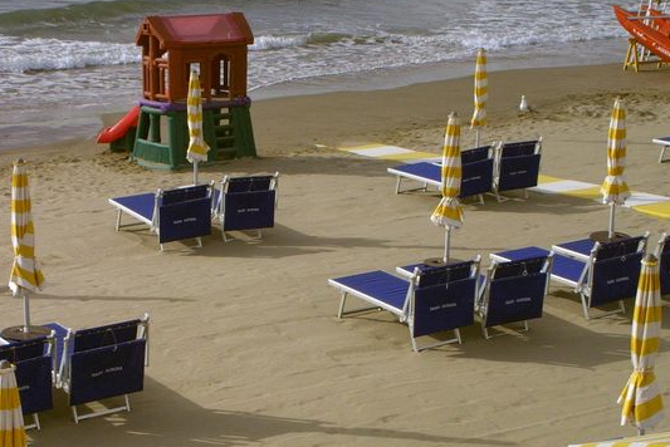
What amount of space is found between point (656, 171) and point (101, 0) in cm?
2354

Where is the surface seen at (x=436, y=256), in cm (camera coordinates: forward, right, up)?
(1412, 106, -35)

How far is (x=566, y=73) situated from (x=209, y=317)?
16960 millimetres

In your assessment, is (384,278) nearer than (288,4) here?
Yes

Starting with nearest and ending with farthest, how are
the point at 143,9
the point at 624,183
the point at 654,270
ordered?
the point at 654,270
the point at 624,183
the point at 143,9

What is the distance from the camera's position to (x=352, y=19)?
3635 cm

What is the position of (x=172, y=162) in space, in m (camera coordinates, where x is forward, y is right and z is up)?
(17.67, -2.13, 0.80)

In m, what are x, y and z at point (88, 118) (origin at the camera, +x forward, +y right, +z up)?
(23.43, -4.30, 1.84)

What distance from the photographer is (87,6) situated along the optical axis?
36.7 metres

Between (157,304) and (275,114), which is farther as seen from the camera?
(275,114)

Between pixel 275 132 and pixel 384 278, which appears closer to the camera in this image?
pixel 384 278

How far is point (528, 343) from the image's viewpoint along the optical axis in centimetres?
1178

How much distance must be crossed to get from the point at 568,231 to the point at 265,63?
50.4ft

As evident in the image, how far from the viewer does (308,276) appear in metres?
13.3

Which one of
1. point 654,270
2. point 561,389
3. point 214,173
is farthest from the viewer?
point 214,173

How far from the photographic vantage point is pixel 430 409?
1034 cm

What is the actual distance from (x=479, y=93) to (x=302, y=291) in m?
5.37

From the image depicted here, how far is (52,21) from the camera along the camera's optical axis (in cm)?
3512

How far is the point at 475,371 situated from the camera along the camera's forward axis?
1115 centimetres

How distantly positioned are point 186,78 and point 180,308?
5989 millimetres

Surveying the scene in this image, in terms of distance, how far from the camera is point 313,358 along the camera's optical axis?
11.3 metres

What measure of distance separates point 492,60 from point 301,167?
12844mm

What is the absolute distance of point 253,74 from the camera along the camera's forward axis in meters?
27.8
